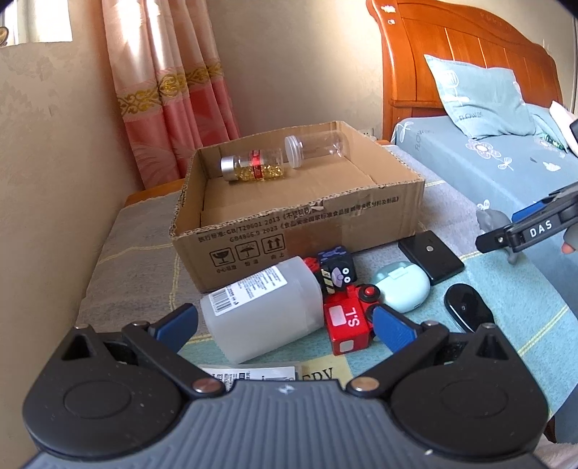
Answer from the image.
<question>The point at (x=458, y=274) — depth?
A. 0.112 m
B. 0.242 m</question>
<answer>B</answer>
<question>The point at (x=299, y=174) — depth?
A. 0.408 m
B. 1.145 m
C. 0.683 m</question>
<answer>A</answer>
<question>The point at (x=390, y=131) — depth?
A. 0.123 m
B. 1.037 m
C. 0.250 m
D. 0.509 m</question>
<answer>B</answer>
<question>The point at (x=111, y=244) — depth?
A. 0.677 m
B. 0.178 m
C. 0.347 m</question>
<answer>C</answer>
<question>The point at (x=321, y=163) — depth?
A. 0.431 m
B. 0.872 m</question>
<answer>A</answer>
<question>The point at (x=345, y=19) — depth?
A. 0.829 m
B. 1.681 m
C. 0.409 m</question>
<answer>A</answer>
